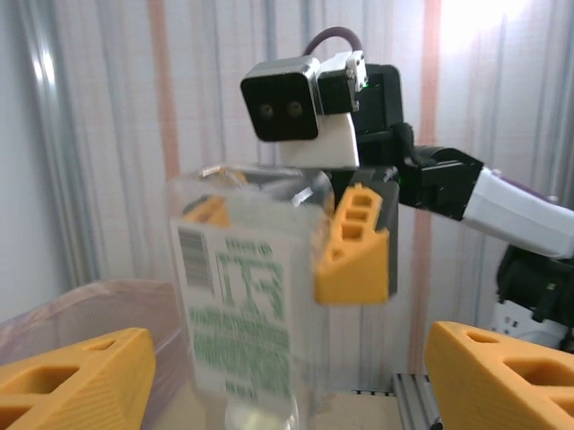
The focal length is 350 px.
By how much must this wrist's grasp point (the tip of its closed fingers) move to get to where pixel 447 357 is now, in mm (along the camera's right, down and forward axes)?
(38, 0, -12)

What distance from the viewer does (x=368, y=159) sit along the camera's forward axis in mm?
294

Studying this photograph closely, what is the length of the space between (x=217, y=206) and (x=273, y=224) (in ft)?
0.07

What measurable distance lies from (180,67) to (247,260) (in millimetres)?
686

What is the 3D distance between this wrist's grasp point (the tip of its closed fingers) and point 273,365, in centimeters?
5.8

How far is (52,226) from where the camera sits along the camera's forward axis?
0.82 meters

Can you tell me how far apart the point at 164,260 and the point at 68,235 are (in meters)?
0.23

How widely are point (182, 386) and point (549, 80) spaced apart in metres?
0.79

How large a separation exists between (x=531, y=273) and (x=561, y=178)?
370 mm

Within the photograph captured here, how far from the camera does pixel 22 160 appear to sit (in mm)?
745

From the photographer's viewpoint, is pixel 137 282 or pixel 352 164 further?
pixel 137 282

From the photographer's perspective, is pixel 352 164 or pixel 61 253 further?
pixel 61 253

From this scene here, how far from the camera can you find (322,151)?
0.22m

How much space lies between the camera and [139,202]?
78.4 cm

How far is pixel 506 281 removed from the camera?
428 millimetres

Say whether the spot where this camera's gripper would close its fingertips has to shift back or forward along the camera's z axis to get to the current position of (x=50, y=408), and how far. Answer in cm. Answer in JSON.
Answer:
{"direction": "back", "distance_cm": 3.7}

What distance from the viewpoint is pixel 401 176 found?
11.51 inches

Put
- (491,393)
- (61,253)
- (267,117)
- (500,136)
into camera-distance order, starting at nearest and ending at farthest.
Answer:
(491,393) → (267,117) → (500,136) → (61,253)

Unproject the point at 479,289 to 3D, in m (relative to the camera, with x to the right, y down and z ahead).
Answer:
(0.407, 0.160, 0.720)

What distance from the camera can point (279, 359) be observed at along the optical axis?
142mm

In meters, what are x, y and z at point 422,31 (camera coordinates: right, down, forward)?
(0.254, -0.330, 0.630)

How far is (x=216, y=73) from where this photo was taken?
0.70 meters

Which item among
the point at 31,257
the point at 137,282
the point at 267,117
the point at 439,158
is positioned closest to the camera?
the point at 267,117

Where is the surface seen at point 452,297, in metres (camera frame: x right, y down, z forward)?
(0.356, 0.179, 0.731)

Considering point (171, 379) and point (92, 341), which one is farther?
point (171, 379)

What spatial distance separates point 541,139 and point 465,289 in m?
0.32

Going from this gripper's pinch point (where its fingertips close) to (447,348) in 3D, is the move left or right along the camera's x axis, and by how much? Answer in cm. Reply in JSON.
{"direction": "right", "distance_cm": 3.8}
